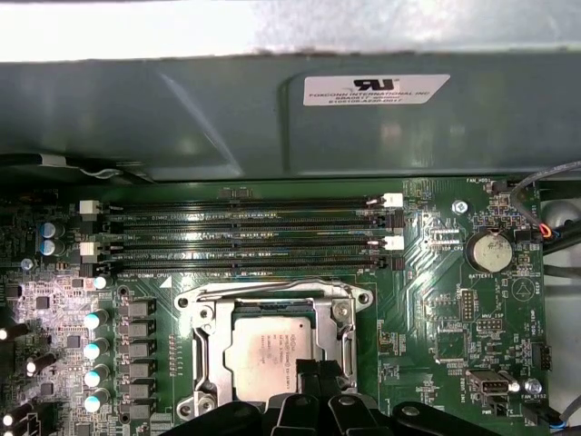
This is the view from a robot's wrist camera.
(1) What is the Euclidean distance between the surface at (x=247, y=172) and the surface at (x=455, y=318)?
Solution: Approx. 13.1 cm.
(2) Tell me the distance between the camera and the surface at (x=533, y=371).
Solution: Approx. 18.6 cm.
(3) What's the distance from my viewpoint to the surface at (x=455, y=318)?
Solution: Approx. 18.7 cm.
